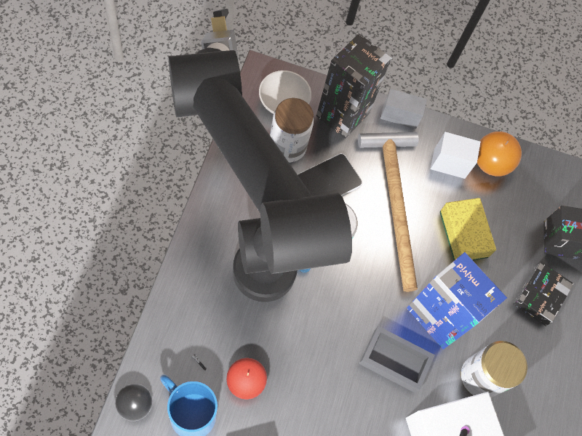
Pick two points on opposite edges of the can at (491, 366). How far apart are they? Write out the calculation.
Actual size: about 7.1 cm
Endpoints: (483, 349), (504, 391)
Size in pixels = sqrt((504 - 483)^2 + (391 - 349)^2) = 47 px
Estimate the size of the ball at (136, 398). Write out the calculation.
Actual size: about 5.4 cm
Endpoints: (121, 415), (147, 388)
Size in pixels = sqrt((147 - 121)^2 + (415 - 388)^2) = 37 px
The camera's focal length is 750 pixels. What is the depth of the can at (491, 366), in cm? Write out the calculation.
Depth = focal length * actual size / size in pixels = 750 * 7.1 / 47 = 113.3 cm
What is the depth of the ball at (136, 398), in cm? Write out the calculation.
Depth = focal length * actual size / size in pixels = 750 * 5.4 / 37 = 109.5 cm
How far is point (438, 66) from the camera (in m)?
2.58
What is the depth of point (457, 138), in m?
1.37
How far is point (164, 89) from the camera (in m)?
2.44
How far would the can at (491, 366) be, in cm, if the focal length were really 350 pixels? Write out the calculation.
Depth = focal length * actual size / size in pixels = 350 * 7.1 / 47 = 52.9 cm
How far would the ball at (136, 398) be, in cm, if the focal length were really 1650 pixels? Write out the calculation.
Depth = focal length * actual size / size in pixels = 1650 * 5.4 / 37 = 240.8 cm
